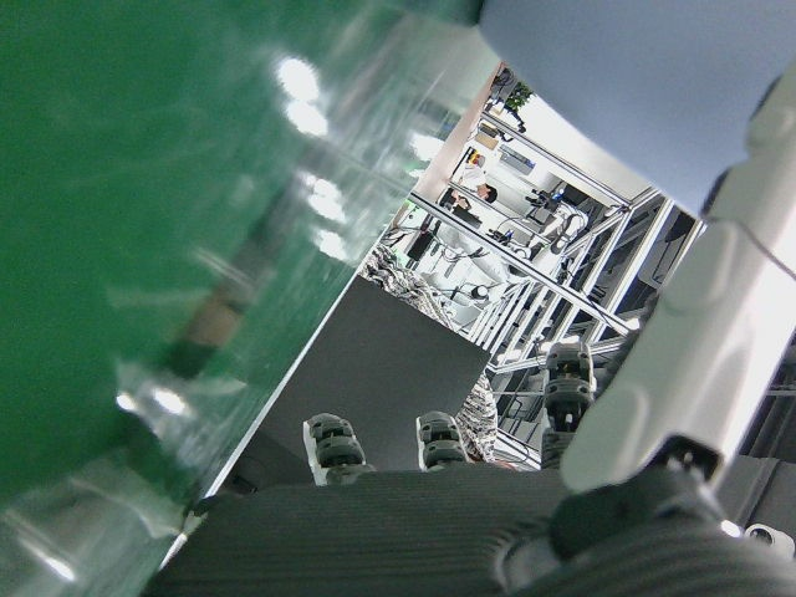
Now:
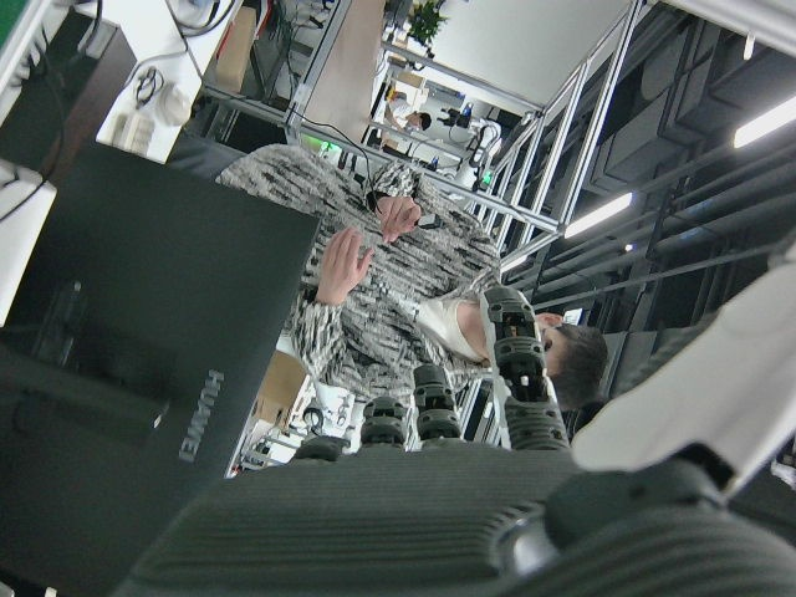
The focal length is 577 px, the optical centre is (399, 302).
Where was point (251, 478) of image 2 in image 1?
on the gripper
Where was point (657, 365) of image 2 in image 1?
on the gripper
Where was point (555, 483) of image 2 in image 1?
on the gripper
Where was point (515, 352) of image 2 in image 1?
moved
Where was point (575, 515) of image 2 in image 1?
on the gripper
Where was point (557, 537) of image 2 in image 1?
on the gripper
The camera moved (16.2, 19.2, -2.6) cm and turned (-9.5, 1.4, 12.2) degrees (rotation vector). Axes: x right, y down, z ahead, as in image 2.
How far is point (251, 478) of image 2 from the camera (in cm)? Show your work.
In image 1: it moves with the camera, so can't triangulate
Depth by eye ~ 11.6 cm
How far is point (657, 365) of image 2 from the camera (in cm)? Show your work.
In image 1: it moves with the camera, so can't triangulate
Depth by eye ~ 11.0 cm
